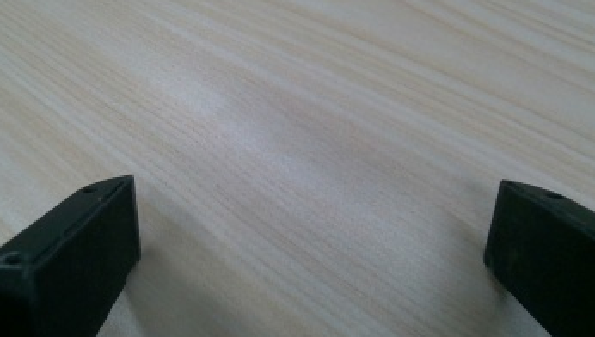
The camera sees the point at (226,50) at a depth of 130 mm.
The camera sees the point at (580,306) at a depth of 67 mm.
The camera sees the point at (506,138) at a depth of 119 mm.
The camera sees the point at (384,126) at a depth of 119 mm.
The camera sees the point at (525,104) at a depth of 125 mm.
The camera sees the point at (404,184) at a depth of 110 mm.
